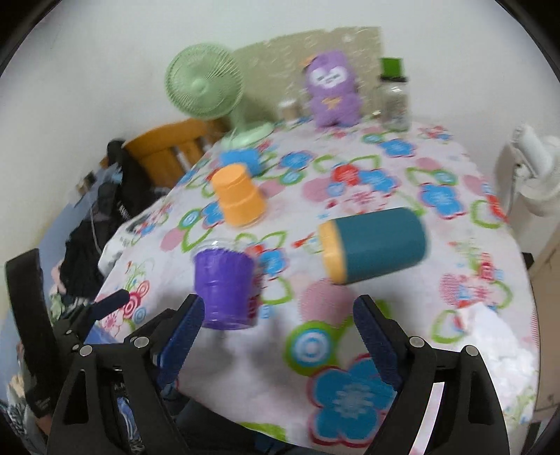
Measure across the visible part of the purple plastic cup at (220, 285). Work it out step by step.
Real span ≈ 5.9 cm
Edge pixels: (194, 285), (252, 285)
Span in pixels = 252 − 194 = 58 px
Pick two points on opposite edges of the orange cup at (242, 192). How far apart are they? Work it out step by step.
Real span ≈ 5.9 cm
Edge pixels: (218, 202), (256, 187)
Span in pixels = √((256 − 218)² + (202 − 187)²) = 41 px
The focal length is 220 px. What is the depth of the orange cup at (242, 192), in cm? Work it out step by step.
Distance from the camera = focal length × real span / span in pixels = 220 × 5.9 / 41 = 31.7 cm
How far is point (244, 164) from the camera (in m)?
0.377
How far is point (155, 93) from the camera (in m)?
0.609
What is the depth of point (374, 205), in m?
0.278
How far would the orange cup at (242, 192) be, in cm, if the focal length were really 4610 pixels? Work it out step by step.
Distance from the camera = focal length × real span / span in pixels = 4610 × 5.9 / 41 = 663.4 cm
